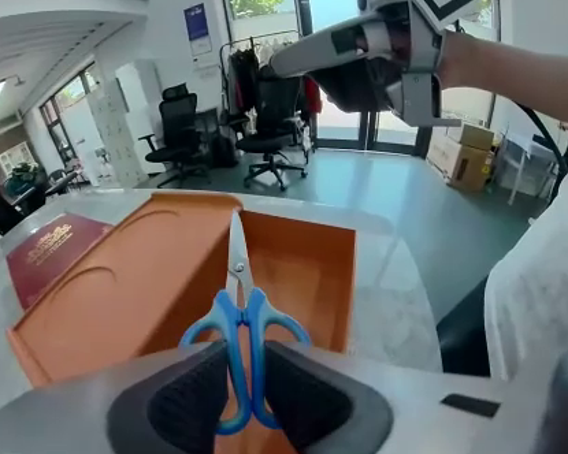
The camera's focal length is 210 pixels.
<question>What distance is the orange container near (315, 259) from the camera at?</question>
<answer>Around 0.24 m.</answer>
<question>what depth is the surface at (226, 58) at</question>
<answer>Around 2.17 m.</answer>
<question>Depth of the surface at (252, 77) from the viewer?</question>
<answer>2.20 m or so.</answer>
<question>How far is the surface at (274, 186) from me, looking through this camera?</question>
<answer>The depth is 2.08 m.</answer>
<question>farther from camera: the surface at (177, 141) or the surface at (127, 140)?</question>
<answer>the surface at (127, 140)</answer>
<question>Quick one: depth of the surface at (126, 90)?</question>
<answer>Close to 2.17 m.</answer>
<question>At what distance from the camera does the surface at (186, 181) appear?</question>
<answer>Maybe 2.37 m.</answer>
